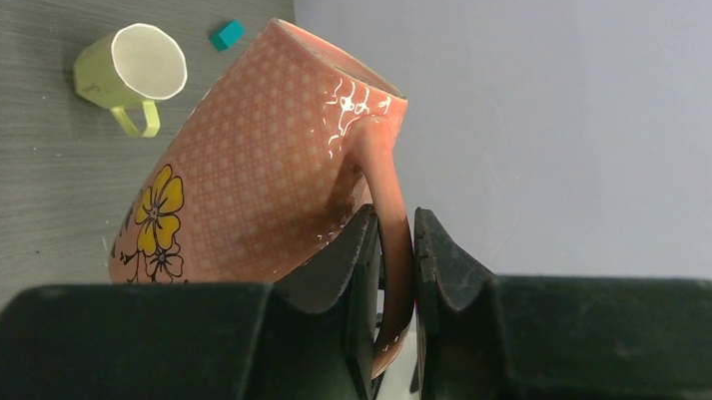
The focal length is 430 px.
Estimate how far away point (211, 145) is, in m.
0.14
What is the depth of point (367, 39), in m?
0.81
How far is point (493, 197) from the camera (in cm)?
70.9
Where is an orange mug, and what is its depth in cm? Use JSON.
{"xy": [276, 162], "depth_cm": 13.2}
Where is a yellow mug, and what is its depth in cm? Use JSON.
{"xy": [109, 70], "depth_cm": 43.9}
